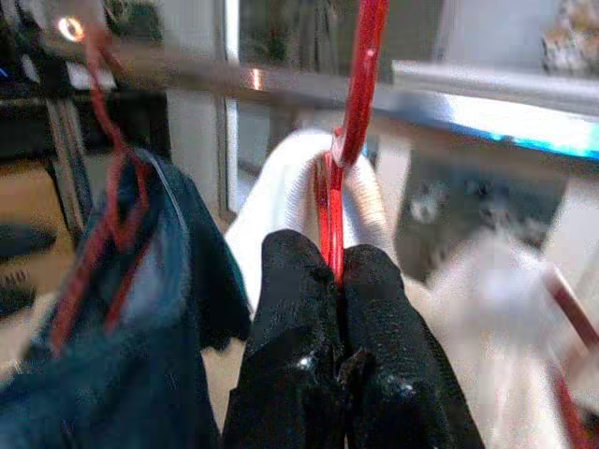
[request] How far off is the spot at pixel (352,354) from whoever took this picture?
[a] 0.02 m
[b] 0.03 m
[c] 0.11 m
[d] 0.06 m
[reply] d
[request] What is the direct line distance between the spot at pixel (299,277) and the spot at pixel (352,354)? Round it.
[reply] 0.02 m
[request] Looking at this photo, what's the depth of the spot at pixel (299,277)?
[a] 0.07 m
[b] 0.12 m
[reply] a
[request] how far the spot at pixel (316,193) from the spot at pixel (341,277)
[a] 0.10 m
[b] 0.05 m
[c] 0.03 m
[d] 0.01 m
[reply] b
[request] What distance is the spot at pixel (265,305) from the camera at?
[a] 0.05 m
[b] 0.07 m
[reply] b
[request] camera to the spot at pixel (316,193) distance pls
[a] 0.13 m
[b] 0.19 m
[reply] a
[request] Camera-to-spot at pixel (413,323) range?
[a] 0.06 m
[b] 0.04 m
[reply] a
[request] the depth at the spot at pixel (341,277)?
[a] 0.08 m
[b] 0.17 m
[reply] a
